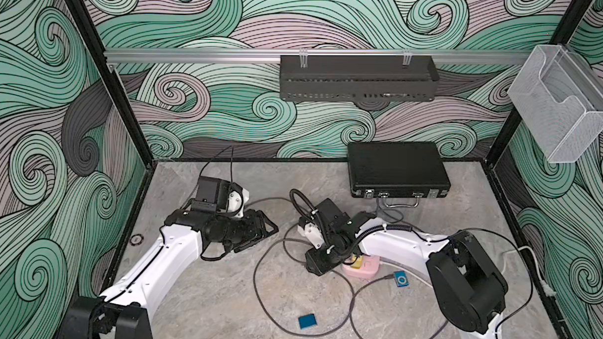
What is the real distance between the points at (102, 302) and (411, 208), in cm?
88.3
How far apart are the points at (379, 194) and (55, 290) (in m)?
0.873
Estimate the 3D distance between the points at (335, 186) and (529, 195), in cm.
58.1
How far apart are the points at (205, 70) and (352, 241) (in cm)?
66.4
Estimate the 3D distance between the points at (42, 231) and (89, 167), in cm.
22.3
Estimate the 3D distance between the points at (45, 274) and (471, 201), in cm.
115.4
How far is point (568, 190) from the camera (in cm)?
92.7
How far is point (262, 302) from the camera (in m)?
0.916
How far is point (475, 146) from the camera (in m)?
1.255
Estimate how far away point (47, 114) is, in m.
0.794
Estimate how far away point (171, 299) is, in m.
0.921
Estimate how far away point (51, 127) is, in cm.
80.5
